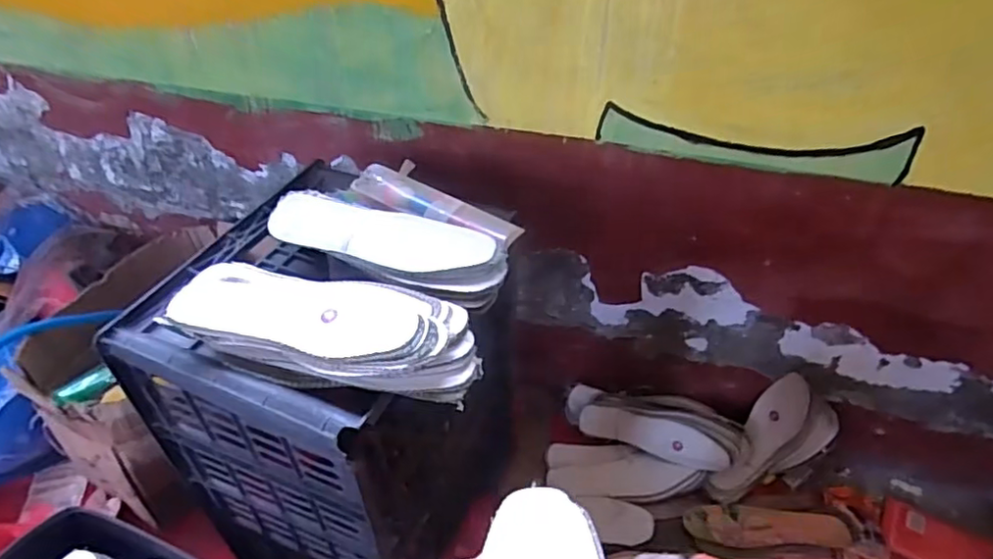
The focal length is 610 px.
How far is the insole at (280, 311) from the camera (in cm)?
52.8
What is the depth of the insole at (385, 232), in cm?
58.8
